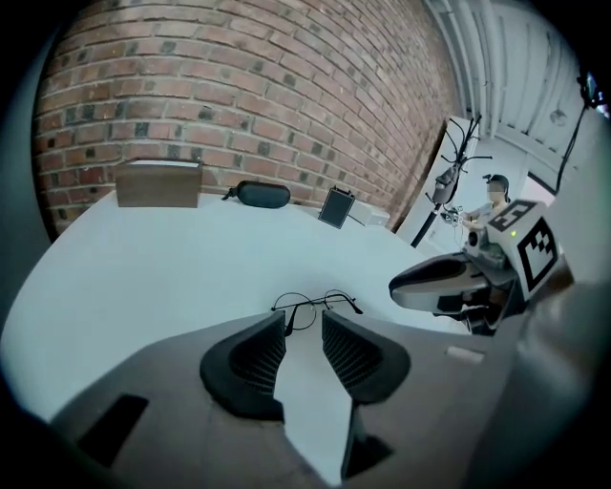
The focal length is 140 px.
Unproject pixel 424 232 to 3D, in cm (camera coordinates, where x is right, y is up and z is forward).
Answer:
(84.6, 5.9, 85.5)

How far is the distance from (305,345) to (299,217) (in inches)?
14.57

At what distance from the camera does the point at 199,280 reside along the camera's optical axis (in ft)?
0.520

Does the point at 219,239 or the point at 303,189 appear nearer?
the point at 219,239

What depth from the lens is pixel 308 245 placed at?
0.325 m

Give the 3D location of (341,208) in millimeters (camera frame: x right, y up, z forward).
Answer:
(117, 105, 456)

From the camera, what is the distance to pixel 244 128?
335mm

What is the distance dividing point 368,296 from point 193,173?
17.09 inches

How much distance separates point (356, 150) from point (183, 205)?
68.2cm

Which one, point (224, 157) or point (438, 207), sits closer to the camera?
point (224, 157)

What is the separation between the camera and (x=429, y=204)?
3.290ft

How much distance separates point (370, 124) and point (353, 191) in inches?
13.36

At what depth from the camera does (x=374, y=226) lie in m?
0.713

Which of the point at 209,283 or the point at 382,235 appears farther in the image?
the point at 382,235

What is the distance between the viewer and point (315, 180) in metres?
0.565

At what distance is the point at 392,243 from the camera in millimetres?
589

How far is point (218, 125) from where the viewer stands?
0.294 meters
